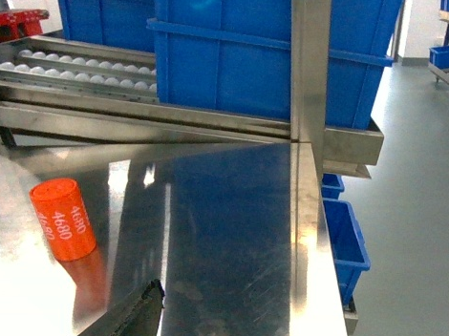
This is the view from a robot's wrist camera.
If I'm looking through this camera, how far away is the capacitor? Round it. Tell me briefly. Approximately 40 centimeters.
Determine the length of the capacitor. Round it. Answer in a sentence. I'd guess 10 centimeters.
